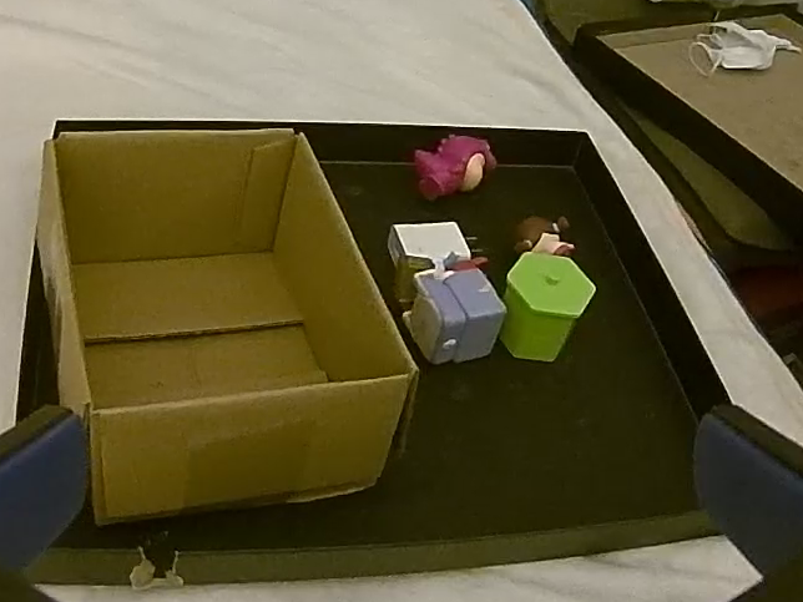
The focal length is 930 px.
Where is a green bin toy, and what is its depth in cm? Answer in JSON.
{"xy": [549, 292], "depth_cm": 56.0}
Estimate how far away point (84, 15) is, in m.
0.780
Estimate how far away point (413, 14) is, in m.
0.872
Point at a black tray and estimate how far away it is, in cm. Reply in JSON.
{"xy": [521, 460], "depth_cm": 51.6}
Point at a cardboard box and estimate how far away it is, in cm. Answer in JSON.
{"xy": [231, 353], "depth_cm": 52.3}
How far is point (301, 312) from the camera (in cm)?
54.9
